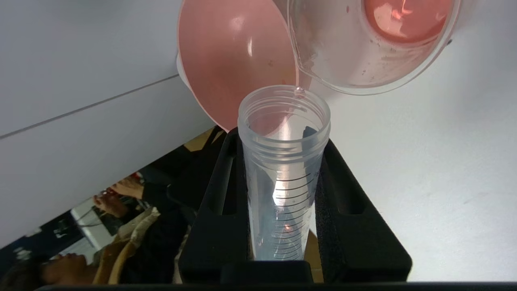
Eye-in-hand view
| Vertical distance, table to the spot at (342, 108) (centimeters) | 0.0 |
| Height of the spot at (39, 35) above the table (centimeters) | 17.9 |
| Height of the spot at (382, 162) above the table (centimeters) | 0.0 |
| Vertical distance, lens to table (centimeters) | 24.6 |
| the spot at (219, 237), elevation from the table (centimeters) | 22.0 |
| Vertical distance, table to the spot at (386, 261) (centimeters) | 19.9 |
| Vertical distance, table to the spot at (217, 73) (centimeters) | 4.6 |
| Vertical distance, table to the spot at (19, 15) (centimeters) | 18.8 |
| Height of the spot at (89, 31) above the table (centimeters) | 13.3 |
